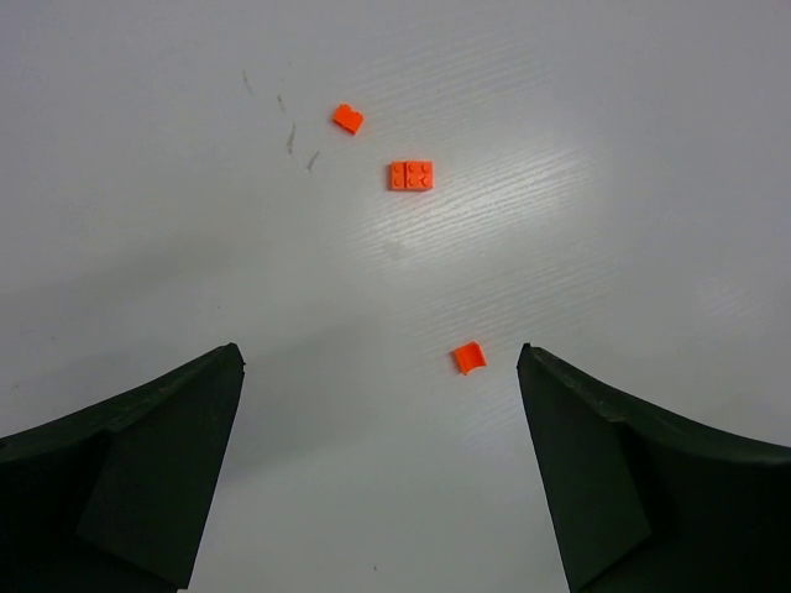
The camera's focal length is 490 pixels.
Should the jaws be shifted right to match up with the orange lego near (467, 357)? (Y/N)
Y

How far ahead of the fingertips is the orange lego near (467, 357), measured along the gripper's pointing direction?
0.086 meters

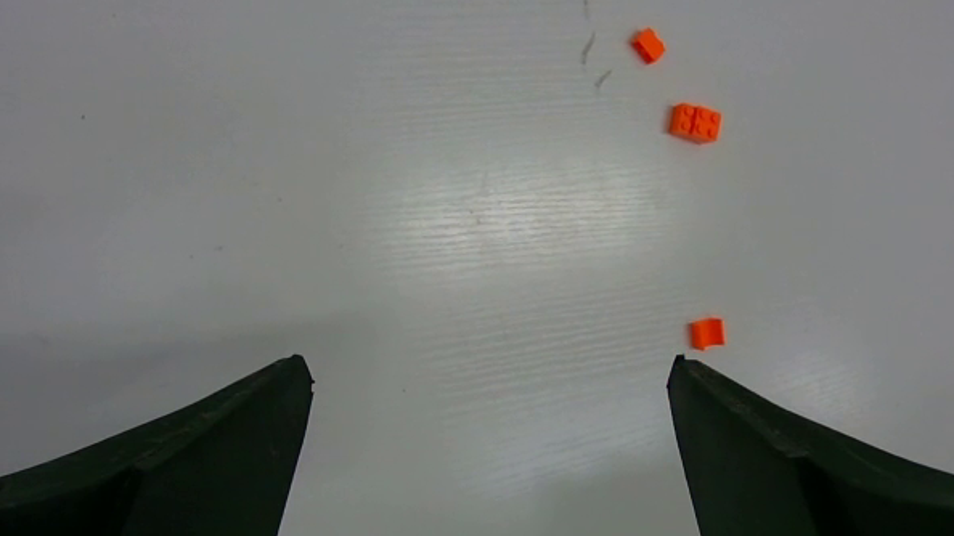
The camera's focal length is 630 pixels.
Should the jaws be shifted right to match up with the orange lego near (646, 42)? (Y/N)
Y

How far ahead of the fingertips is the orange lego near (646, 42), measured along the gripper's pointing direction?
0.234 meters

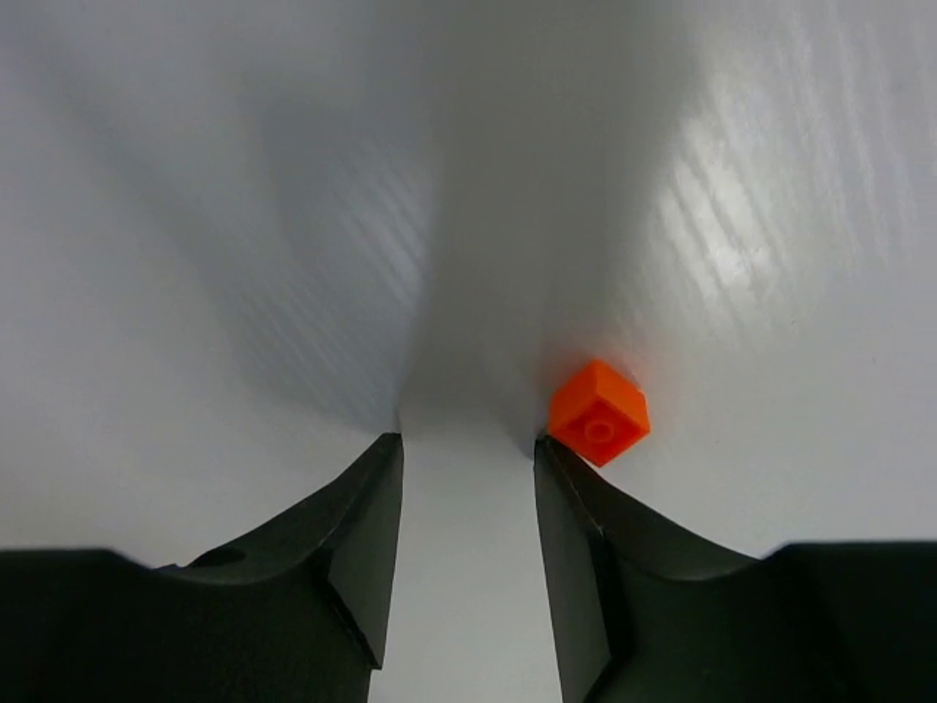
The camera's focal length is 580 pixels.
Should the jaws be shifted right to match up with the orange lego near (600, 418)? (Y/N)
Y

